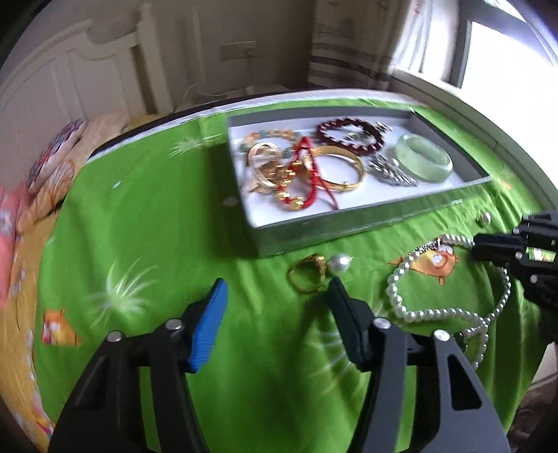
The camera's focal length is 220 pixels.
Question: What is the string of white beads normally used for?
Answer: Wearing as jewelry

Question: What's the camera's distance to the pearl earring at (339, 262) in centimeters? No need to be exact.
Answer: 13 cm

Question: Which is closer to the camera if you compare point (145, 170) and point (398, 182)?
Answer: point (398, 182)

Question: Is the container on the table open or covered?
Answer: It is open at the top, with its contents in view.

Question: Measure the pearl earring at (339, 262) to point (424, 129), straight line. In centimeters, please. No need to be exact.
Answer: 28 cm

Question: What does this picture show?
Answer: Black robot grippers, some with blue tips, reach over a bright green cloth where an open tray of jewelry sits near a ring and a string of white beads.

